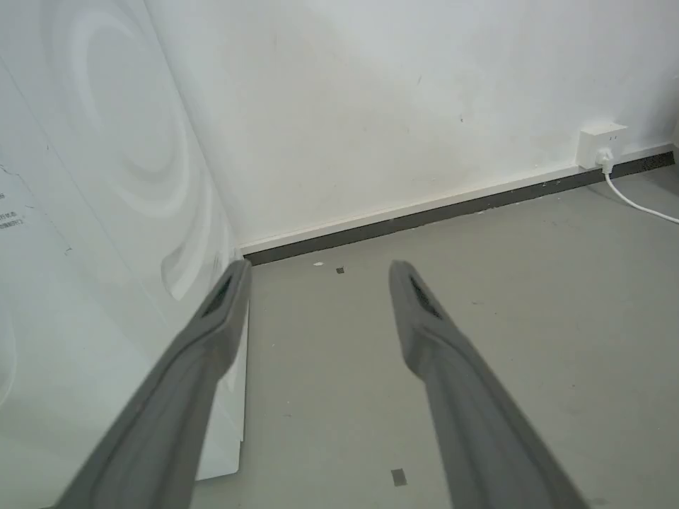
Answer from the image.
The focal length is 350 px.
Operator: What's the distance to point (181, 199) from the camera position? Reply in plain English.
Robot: About 49.6 cm from the camera.
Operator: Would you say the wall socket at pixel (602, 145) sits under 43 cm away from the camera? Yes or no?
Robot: No.
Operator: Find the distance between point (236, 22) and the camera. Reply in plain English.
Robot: The depth is 59.5 cm.
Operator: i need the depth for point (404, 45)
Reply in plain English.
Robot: Approximately 67.0 cm.
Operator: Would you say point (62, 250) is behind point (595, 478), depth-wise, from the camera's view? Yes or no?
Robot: No.
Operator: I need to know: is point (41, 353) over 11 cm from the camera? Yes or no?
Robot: Yes.
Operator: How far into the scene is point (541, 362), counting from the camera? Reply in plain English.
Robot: Approximately 56.8 cm.
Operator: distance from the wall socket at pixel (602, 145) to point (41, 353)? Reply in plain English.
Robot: I'd say 108.1 cm.
